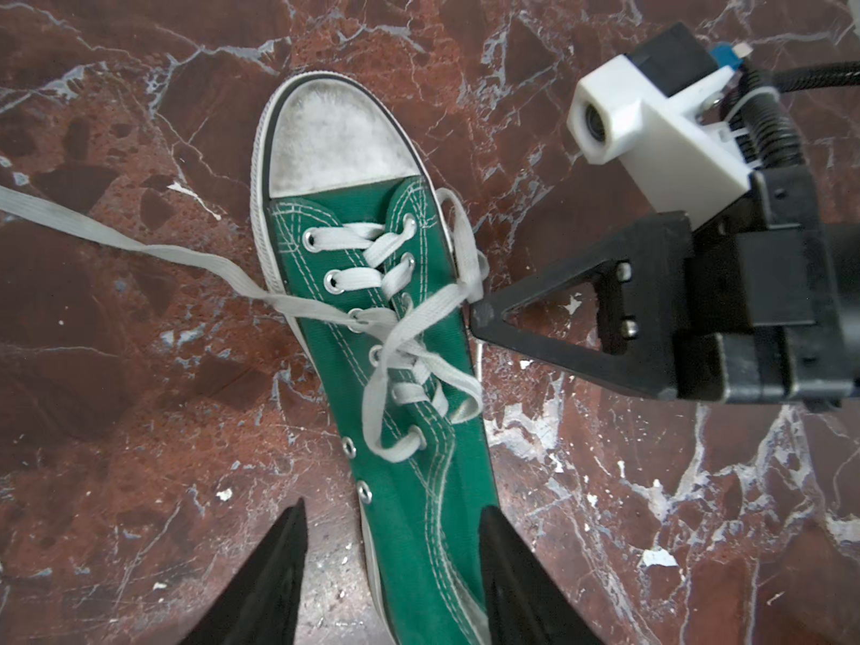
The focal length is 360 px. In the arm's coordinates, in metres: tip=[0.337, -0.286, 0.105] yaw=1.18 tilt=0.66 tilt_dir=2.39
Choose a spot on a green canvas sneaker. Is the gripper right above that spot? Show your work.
Green canvas sneaker: pixel (414, 503)
Spot straight below the gripper: (352, 476)
Error right in the image ~ 0.022 m
Error up in the image ~ -0.009 m
Image right, in the arm's axes = (cos(yaw), sin(yaw)) = (cos(1.18), sin(1.18)) = (0.381, 0.925)
Image up, in the arm's axes = (-sin(yaw), cos(yaw)) = (-0.925, 0.381)
Move = error right * image right + error up * image up = 0.022 * (0.381, 0.925) + (-0.009) * (-0.925, 0.381) = (0.017, 0.017) m
Target = tip + move = (0.337, -0.286) + (0.017, 0.017) = (0.354, -0.269) m
Distance to move = sqrt(0.017**2 + 0.017**2) = 0.024 m
Lined up (within 0.02 m)? 0.024 >= 0.02, so no
